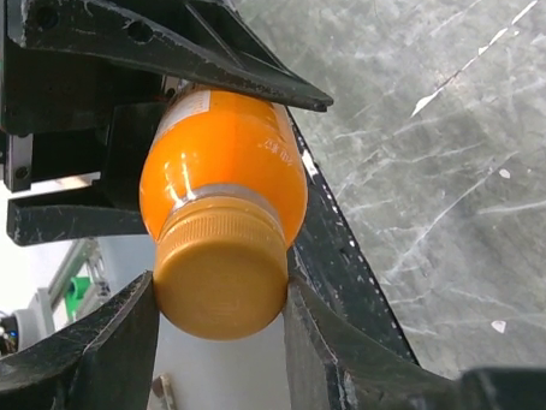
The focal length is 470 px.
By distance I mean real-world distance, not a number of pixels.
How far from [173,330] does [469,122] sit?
47.2 centimetres

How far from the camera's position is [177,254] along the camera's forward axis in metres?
0.127

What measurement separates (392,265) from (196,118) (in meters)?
0.277

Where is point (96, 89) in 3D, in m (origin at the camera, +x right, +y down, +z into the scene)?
(-0.077, -0.050, 0.202)

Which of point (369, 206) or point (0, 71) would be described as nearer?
point (0, 71)

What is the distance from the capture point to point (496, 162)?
34.4 centimetres

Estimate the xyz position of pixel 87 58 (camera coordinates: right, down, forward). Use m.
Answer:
(-0.077, -0.060, 0.192)

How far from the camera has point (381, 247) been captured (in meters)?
0.410

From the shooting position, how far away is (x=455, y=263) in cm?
36.2

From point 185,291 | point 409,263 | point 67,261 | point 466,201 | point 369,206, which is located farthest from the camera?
point 67,261

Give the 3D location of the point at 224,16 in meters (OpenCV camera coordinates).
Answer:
(-0.023, -0.087, 0.221)

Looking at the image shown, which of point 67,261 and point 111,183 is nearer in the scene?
point 111,183

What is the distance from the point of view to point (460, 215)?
1.185 ft

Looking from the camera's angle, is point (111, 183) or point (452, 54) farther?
point (452, 54)

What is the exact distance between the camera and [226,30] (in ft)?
0.716

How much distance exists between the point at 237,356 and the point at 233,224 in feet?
1.467

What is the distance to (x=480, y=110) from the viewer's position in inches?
13.96

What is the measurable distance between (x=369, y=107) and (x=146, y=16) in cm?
26.9

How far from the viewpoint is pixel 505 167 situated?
340 millimetres

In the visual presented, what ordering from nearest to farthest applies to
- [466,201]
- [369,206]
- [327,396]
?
[327,396] < [466,201] < [369,206]

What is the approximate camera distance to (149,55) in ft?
0.585

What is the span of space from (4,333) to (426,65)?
980mm

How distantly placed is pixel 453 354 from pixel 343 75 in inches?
10.25
